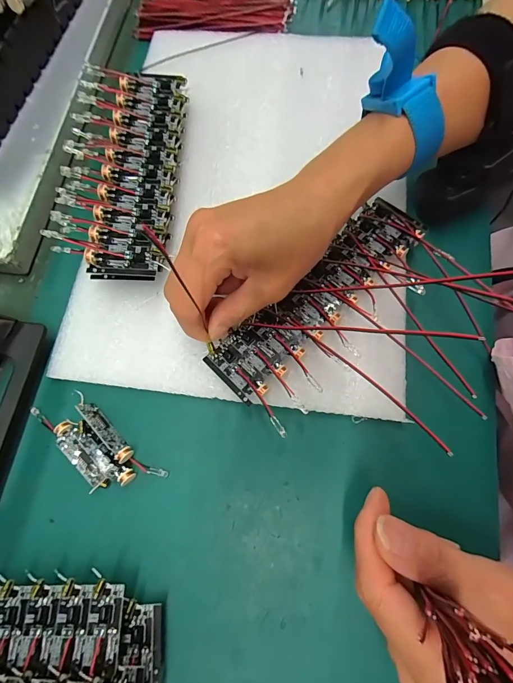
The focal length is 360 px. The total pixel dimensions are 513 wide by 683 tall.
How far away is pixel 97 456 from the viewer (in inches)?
8.21

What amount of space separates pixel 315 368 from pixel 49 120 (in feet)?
0.91

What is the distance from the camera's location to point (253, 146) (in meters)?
0.27

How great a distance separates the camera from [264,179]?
0.26 m

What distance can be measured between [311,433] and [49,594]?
0.512 ft

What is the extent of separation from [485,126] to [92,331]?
26.0 centimetres

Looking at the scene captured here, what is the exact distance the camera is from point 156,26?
0.33 meters

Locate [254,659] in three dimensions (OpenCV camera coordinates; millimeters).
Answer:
(-1, 160, 178)

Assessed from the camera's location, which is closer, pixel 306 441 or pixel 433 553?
pixel 433 553

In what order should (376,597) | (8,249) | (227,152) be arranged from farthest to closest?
(227,152) → (8,249) → (376,597)

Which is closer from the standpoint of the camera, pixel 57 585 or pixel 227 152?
pixel 57 585

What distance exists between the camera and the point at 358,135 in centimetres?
18.5

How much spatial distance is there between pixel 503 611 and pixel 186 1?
488 millimetres

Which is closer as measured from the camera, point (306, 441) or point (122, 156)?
point (306, 441)

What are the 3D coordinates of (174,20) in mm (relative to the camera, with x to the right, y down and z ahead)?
(-75, -294, 325)

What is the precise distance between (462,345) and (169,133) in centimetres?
24.1

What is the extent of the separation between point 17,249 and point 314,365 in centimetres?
21.5

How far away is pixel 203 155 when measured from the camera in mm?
269

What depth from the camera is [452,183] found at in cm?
22.1

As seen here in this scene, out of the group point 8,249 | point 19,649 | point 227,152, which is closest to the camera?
point 19,649

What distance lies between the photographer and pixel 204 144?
0.27m

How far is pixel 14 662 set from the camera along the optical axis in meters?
0.16

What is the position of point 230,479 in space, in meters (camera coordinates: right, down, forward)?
(-0.015, 0.081, 0.207)
